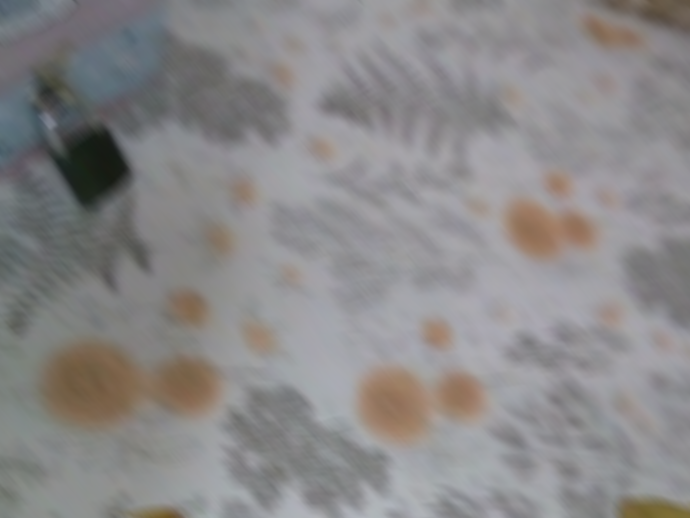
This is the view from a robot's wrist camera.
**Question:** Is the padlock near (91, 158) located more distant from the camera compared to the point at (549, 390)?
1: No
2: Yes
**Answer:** 1

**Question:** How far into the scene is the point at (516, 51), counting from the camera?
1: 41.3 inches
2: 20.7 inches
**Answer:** 2

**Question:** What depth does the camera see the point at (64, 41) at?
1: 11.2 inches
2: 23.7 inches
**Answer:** 1

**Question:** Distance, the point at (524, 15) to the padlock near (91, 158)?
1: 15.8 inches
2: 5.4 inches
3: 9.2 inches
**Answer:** 1

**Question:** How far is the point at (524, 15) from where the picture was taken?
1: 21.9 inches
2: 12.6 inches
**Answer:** 1

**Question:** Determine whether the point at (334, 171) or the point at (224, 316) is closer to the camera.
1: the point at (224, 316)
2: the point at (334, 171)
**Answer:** 1

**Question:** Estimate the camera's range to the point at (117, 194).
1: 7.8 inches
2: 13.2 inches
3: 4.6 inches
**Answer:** 2

